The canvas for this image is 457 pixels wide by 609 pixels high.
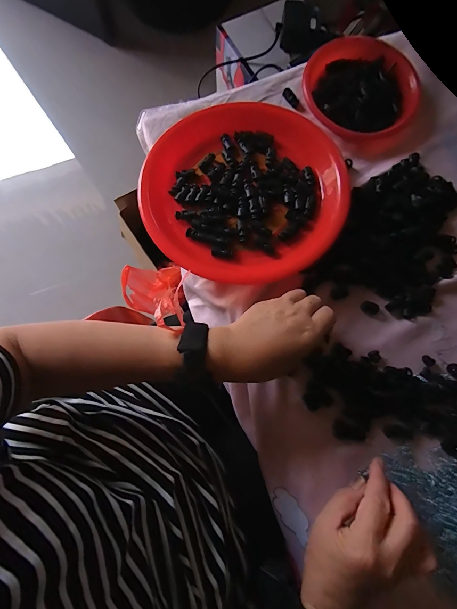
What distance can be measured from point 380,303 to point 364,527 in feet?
0.804

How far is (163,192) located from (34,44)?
1095mm

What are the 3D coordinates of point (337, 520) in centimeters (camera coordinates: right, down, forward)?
(10.9, 21.5, 29.7)

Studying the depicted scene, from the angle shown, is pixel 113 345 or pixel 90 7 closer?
pixel 113 345

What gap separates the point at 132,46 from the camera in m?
1.116

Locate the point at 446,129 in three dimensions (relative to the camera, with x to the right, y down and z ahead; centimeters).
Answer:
(31.5, -25.4, 43.3)

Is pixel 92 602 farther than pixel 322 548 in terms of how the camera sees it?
No

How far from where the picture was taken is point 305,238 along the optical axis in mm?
375

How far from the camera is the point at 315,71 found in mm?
428

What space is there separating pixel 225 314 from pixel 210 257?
74mm

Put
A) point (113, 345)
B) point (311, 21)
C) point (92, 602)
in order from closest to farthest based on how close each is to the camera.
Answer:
point (92, 602) → point (113, 345) → point (311, 21)

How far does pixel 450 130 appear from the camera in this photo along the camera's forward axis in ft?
1.421

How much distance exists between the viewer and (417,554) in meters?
0.276

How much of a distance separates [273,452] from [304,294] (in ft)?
0.649

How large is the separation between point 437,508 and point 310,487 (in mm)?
143

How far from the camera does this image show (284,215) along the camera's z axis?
38.1cm

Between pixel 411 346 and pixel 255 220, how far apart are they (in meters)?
0.254

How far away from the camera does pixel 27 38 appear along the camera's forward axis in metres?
0.970

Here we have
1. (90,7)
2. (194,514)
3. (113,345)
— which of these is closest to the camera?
(113,345)

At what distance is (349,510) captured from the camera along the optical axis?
0.300 metres

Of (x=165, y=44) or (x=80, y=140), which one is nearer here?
(x=165, y=44)

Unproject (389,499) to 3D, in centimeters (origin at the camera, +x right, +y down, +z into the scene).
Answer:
(15.6, 18.9, 29.0)

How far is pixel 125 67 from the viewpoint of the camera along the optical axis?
120.0cm
